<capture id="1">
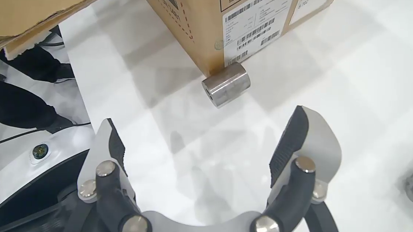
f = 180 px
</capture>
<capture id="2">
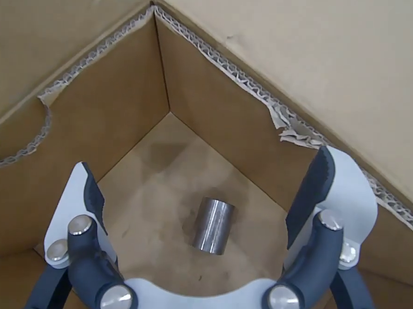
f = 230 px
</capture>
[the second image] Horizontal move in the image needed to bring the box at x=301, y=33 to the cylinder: left.
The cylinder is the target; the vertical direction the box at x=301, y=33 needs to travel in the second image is down.
